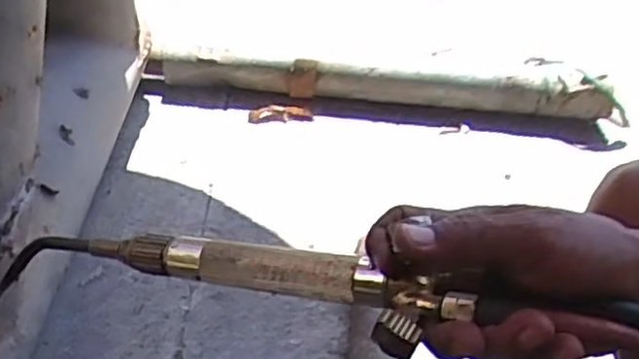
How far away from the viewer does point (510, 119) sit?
1.228 m

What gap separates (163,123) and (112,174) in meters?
0.187

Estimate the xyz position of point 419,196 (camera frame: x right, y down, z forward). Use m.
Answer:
(0.184, 0.031, 1.303)

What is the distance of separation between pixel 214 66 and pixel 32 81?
527 millimetres

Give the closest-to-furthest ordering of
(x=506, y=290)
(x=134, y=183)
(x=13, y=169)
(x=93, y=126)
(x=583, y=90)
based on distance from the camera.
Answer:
(x=506, y=290)
(x=13, y=169)
(x=93, y=126)
(x=134, y=183)
(x=583, y=90)

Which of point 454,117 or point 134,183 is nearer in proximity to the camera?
point 134,183

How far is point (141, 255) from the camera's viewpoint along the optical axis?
1.444ft

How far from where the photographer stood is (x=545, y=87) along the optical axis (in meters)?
1.204

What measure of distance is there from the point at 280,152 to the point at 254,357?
19.90 inches

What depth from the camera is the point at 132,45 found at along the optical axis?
42.47 inches

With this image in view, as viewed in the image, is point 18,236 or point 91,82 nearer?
point 18,236

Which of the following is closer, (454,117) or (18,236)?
(18,236)

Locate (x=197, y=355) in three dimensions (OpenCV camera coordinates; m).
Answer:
(-0.138, 0.200, 0.808)

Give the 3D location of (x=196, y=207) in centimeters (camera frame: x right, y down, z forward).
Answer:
(-17.2, 3.9, 99.2)

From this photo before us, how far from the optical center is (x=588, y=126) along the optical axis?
1234mm

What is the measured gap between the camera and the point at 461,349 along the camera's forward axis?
336 mm

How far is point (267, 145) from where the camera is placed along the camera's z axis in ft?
4.021

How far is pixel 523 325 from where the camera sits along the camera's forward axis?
32.0cm

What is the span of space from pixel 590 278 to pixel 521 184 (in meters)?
0.969

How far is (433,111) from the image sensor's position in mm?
1208

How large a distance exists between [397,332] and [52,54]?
70.3 cm

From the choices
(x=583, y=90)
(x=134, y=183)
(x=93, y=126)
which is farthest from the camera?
(x=583, y=90)

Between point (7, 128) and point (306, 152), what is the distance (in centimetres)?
65.5
